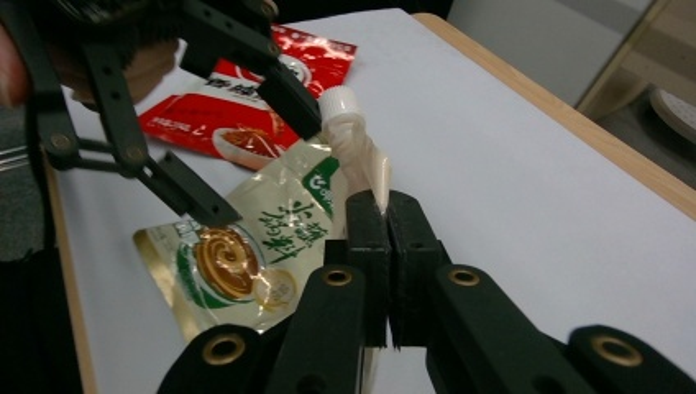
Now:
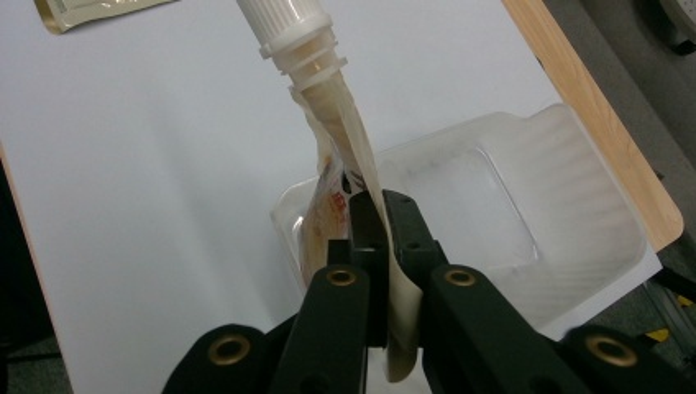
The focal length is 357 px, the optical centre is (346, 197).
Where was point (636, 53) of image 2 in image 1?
[676, 177]
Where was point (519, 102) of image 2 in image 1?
out of view
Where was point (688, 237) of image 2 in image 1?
out of view
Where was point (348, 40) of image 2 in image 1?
[550, 296]
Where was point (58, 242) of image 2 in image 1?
out of view
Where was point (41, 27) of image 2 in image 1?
hidden
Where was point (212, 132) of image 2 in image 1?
out of view
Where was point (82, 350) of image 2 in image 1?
out of view
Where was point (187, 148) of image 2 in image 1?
out of view
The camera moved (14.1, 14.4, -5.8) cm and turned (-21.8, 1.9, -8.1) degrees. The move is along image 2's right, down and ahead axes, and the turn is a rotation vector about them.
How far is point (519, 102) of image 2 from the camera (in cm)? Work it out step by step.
Same point in image 1: out of view, so can't triangulate
Estimated depth ≈ 37.3 cm
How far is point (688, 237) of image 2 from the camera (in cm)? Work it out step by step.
Same point in image 1: out of view, so can't triangulate
Estimated depth ≈ 115.8 cm
